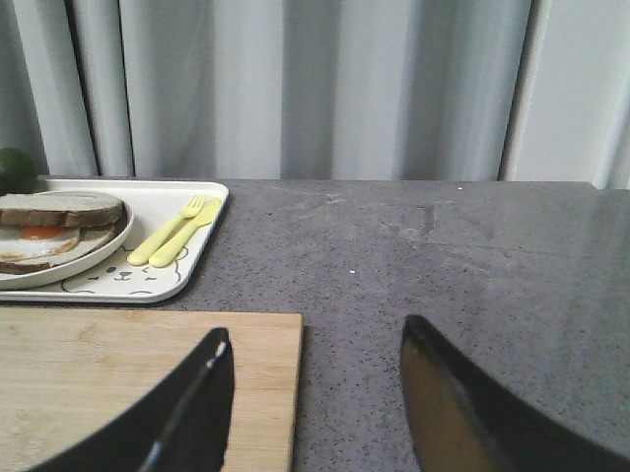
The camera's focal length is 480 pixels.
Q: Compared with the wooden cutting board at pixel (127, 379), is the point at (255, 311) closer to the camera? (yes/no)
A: no
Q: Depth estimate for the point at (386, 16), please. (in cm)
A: 62.3 centimeters
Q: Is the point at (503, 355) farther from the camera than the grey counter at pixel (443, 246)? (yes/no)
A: no
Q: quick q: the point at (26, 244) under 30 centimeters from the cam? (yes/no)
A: no
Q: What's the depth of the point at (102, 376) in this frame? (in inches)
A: 13.8 inches
